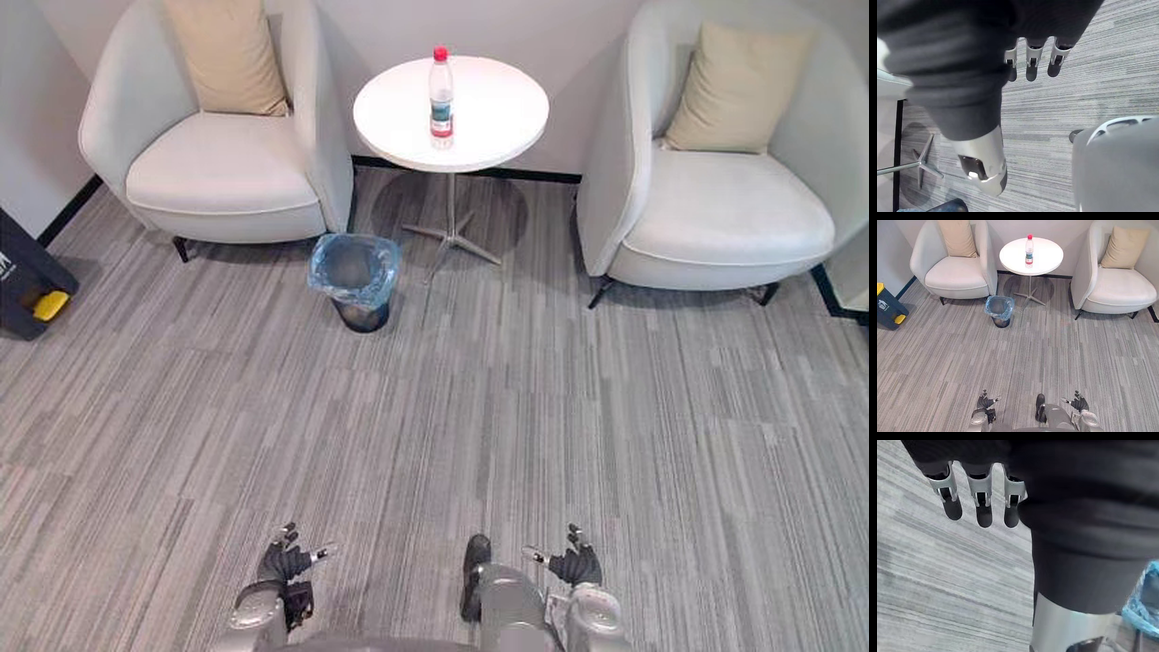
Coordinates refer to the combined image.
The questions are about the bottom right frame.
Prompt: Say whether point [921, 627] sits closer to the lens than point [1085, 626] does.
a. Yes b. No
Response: b

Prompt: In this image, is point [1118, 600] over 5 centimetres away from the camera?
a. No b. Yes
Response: b

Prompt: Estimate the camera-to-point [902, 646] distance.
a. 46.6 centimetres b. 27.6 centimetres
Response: a

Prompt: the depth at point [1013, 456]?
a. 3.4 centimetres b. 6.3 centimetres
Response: b

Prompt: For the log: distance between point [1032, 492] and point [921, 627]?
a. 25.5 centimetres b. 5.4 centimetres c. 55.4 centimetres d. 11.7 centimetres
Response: c

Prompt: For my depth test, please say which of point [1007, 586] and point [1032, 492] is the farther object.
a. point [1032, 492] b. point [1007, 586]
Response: b

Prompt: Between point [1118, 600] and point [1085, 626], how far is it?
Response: 1.5 centimetres

